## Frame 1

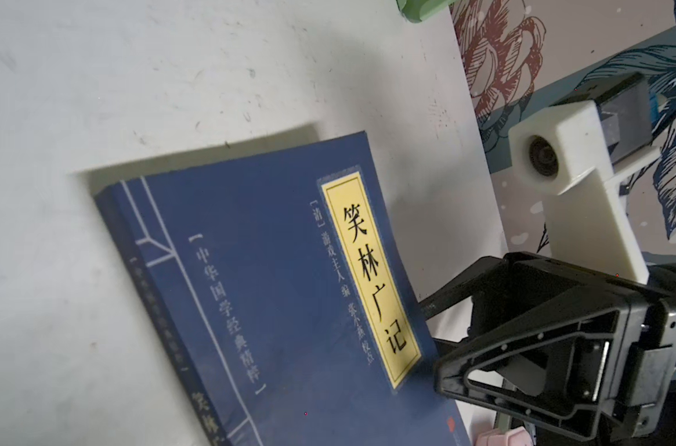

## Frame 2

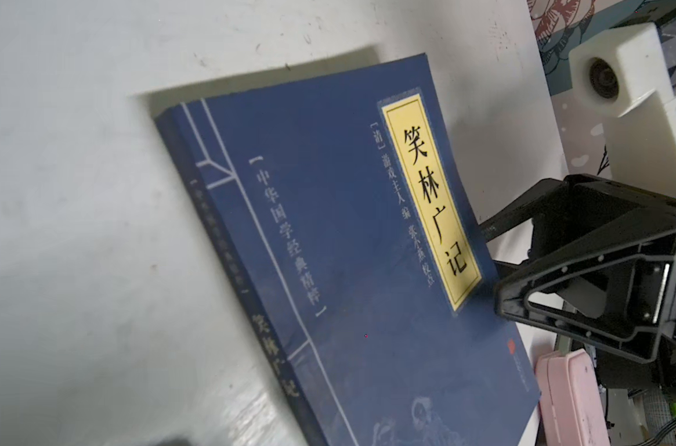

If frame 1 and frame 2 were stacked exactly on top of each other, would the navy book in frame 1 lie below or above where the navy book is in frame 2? Below.
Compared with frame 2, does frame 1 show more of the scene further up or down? Up.
